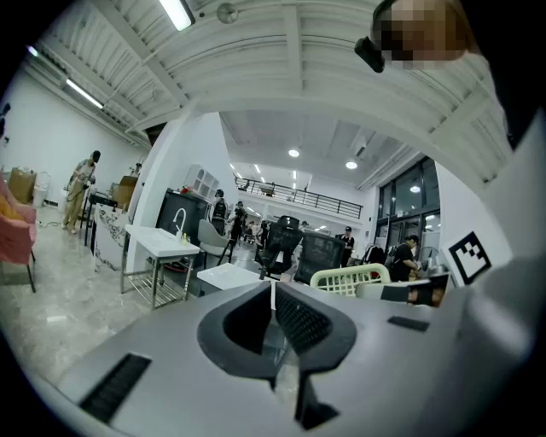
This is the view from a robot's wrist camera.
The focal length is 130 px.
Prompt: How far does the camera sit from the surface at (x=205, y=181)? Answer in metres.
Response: 3.04 m.

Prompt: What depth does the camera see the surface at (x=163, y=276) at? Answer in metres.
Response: 1.07 m.

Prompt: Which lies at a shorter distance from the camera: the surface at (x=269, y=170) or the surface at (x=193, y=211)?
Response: The surface at (x=193, y=211).

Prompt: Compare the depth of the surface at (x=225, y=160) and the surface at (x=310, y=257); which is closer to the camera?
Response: The surface at (x=310, y=257).

